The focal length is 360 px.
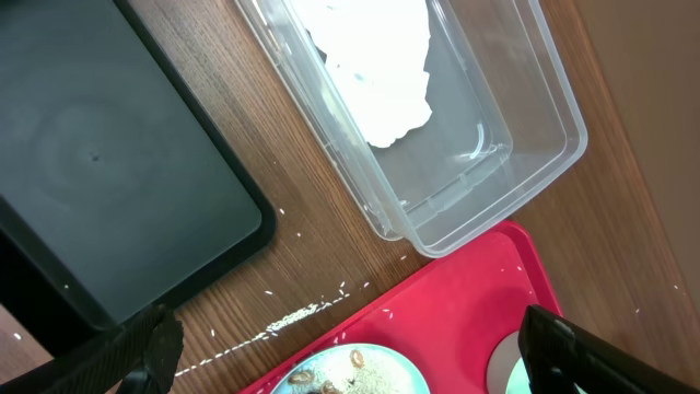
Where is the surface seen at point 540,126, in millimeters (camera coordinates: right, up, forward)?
(180, 68, 332)

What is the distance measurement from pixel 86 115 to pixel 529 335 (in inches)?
13.22

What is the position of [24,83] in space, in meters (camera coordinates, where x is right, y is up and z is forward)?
(-0.250, 0.088, 0.269)

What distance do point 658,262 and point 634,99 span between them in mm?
228

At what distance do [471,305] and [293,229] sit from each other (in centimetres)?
22.1

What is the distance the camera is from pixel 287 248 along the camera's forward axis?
1.102 ft

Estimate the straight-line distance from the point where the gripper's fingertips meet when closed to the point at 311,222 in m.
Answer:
0.249

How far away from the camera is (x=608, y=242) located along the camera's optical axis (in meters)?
0.458

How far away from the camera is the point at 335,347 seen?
1.129ft

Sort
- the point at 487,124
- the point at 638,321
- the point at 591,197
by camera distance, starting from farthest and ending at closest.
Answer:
the point at 638,321, the point at 591,197, the point at 487,124

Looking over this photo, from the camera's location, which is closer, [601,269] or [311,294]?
[311,294]

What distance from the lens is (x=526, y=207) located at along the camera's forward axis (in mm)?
416

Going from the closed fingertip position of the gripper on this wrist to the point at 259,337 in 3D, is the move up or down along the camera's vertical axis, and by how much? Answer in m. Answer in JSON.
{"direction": "down", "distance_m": 0.098}

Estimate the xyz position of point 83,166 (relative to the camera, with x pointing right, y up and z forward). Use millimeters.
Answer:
(-215, 25, 283)

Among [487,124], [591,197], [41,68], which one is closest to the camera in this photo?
[41,68]

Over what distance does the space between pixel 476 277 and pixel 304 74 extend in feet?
0.927

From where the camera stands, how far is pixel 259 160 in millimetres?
324

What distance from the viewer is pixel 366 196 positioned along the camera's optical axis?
1.143ft

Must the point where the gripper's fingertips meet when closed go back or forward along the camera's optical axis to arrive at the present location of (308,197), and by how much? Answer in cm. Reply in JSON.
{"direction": "forward", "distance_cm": 24.4}

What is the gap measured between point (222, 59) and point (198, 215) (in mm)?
138

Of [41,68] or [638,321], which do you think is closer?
[41,68]

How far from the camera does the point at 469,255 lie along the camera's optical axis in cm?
39.5

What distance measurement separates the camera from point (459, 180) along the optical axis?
38.1cm

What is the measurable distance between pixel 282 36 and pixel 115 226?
0.216m

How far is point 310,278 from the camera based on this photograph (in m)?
0.344

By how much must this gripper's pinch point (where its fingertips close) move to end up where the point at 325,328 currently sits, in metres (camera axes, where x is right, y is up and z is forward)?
(-0.024, -0.096, 0.256)

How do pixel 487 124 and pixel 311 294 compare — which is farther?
pixel 487 124
